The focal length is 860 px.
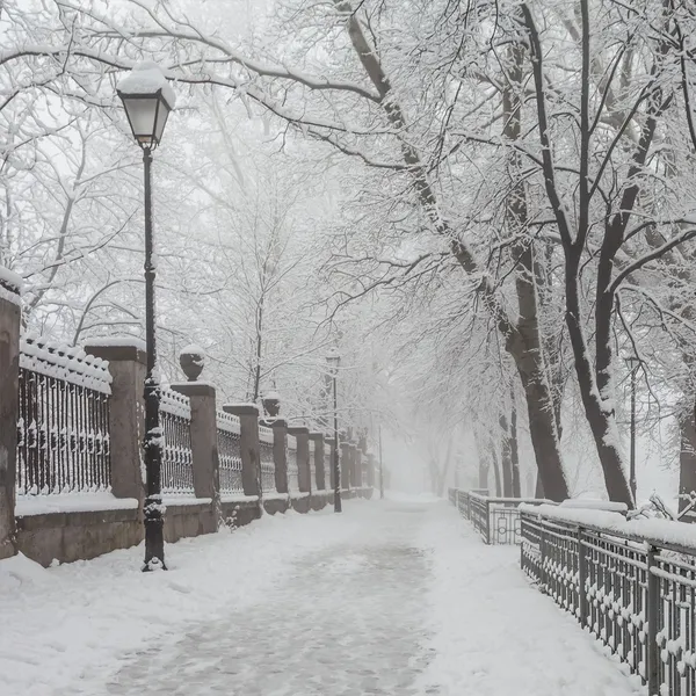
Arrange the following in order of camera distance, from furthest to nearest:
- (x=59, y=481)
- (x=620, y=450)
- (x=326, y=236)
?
(x=326, y=236), (x=620, y=450), (x=59, y=481)

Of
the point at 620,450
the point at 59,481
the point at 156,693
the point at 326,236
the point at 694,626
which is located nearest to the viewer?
the point at 694,626

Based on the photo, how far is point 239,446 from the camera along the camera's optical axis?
18766 mm

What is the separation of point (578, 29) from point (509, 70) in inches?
224

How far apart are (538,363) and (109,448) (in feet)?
27.1

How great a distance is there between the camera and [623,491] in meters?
12.7

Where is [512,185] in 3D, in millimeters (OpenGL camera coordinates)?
(2494, 2477, -13078)

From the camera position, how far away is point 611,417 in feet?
41.8

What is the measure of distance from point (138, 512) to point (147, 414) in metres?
1.66

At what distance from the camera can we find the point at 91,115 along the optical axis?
17531 mm

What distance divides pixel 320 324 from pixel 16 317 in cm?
991

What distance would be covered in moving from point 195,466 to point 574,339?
675 cm

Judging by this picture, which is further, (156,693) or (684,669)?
(156,693)

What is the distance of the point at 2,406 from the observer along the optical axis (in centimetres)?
752

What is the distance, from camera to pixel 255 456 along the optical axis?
1923cm

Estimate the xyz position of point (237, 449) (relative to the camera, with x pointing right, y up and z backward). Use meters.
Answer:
(-2.38, -2.18, -18.45)

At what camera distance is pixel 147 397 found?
9.77 metres

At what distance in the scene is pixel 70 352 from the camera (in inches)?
366

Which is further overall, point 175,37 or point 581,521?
point 175,37

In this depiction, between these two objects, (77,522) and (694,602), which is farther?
(77,522)

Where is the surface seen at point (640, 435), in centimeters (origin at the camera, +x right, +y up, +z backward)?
(830, -248, -2438)

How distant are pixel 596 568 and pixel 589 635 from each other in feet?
1.76

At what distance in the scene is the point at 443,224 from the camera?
1445cm
